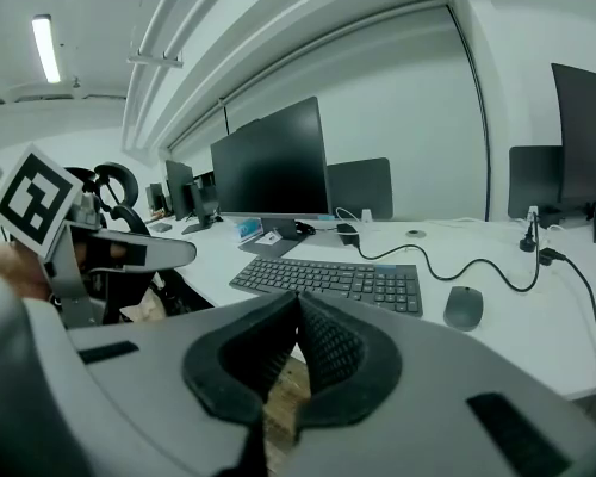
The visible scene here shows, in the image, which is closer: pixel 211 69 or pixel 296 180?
pixel 296 180

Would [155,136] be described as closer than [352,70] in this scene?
No

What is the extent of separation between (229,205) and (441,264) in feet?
2.43

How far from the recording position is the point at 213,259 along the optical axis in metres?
0.63

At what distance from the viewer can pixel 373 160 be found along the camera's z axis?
23.15 inches

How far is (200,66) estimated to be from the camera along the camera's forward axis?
938 mm

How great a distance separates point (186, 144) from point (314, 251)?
2.47 meters

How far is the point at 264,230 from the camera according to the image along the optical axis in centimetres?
74.5

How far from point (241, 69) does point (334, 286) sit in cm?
145.4

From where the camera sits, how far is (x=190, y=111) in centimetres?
137.5

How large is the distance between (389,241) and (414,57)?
34.07 inches

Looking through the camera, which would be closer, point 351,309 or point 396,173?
point 351,309

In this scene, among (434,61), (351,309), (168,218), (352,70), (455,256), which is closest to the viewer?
(351,309)

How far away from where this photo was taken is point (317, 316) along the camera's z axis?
91 millimetres

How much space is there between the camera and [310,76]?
2.642 feet

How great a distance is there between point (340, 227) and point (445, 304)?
16.96 inches

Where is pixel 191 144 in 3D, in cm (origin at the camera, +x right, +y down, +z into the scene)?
(-139.1, -115.5, 191.2)

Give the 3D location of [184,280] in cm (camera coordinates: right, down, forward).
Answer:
(-37.2, 15.0, 54.5)

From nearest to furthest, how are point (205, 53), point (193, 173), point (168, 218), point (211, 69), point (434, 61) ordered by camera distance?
point (434, 61)
point (205, 53)
point (211, 69)
point (168, 218)
point (193, 173)

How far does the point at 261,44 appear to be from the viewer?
673 millimetres

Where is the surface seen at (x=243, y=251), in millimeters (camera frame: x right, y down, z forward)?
(-199, 49, 656)

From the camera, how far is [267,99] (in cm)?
103.8

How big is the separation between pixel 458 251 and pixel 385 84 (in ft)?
2.68
